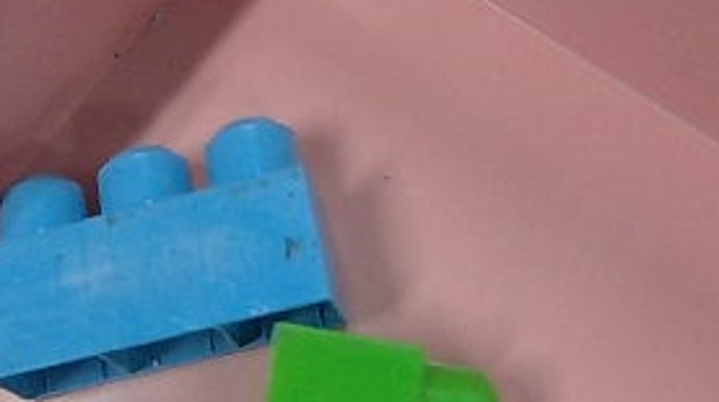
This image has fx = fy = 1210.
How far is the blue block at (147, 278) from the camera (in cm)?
33.8
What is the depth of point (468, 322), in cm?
33.4
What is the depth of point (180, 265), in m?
0.318
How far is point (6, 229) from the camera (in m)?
0.343
